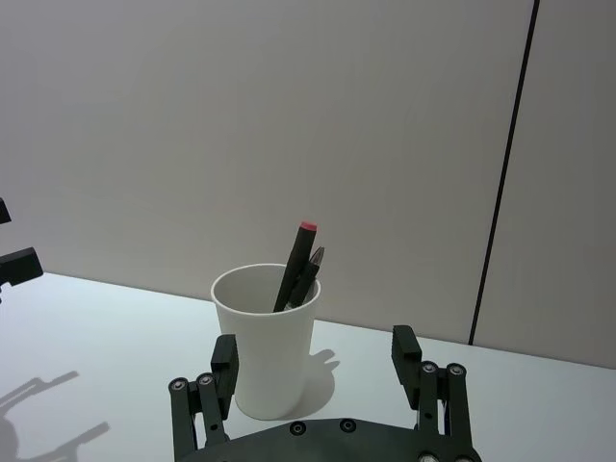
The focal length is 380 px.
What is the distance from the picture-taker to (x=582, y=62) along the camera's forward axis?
11.69 inches

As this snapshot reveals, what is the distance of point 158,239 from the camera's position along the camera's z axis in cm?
51.5

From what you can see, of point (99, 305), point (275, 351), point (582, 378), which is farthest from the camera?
point (99, 305)

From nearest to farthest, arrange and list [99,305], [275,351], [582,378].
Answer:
[275,351] < [582,378] < [99,305]

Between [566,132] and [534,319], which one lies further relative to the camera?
[534,319]

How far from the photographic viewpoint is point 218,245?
490 mm

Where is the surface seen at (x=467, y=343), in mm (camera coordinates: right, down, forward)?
(176, 124, 417)

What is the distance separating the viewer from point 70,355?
40.0 cm

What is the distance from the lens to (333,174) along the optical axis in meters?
0.403

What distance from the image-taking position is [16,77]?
18.67 inches

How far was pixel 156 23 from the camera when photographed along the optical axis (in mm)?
405

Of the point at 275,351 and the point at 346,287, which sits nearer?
the point at 275,351

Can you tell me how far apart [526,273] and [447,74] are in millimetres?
208

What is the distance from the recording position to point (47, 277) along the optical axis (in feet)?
1.766

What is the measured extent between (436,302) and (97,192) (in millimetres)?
458

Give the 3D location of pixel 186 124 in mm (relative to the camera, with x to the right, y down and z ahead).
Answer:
(-142, -125, 440)

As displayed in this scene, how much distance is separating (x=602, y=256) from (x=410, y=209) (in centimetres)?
17.7

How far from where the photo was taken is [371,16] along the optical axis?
13.19 inches

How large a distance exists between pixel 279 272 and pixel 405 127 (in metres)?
0.182

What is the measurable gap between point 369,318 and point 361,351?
0.181 ft

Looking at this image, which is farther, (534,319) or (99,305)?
(99,305)

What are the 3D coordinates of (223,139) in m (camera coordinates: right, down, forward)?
(-0.096, -0.105, 0.431)

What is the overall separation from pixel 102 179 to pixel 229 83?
9.20 inches
